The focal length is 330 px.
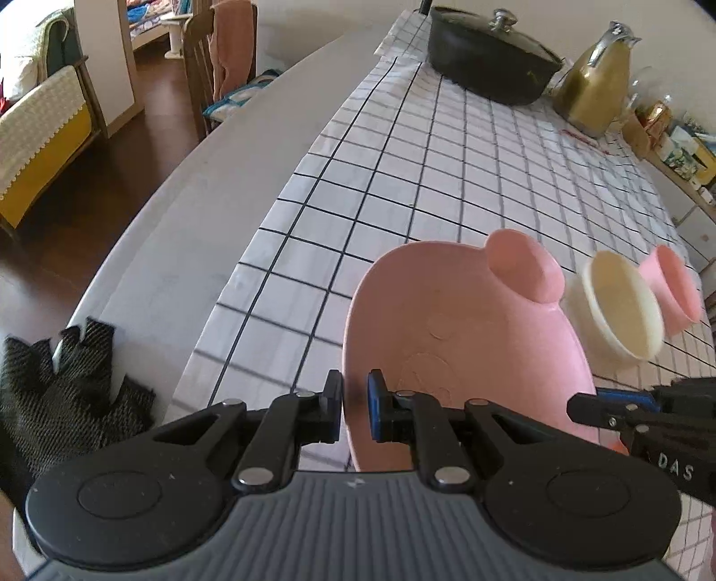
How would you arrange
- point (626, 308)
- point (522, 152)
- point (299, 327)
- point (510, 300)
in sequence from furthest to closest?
point (522, 152), point (626, 308), point (299, 327), point (510, 300)

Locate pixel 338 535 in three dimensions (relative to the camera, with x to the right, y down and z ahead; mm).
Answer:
(-3, 39, 44)

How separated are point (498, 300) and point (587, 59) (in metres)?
0.658

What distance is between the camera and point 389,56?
0.513m

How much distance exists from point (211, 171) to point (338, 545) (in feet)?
1.106

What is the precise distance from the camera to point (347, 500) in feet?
0.175

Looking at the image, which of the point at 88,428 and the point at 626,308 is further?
the point at 626,308

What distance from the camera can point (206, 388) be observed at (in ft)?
0.653

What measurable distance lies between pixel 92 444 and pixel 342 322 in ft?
0.629

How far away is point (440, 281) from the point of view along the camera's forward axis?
203 mm

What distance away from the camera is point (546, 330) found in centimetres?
19.9

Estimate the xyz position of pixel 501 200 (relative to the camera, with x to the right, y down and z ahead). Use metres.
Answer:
(0.165, -0.110, 0.341)

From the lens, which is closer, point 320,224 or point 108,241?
point 320,224

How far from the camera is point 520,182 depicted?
37.0 centimetres

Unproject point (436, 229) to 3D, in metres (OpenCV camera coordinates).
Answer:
(0.076, -0.064, 0.300)

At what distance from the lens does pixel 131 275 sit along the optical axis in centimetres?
23.0

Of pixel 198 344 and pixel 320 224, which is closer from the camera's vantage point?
pixel 198 344

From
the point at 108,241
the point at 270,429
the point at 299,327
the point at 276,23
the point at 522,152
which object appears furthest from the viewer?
the point at 108,241

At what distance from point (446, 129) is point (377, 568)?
1.542ft

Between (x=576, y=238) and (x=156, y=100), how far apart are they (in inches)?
95.99

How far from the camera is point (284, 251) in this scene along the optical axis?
0.858 ft

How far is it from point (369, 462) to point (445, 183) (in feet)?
0.964

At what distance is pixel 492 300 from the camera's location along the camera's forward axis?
0.209 metres
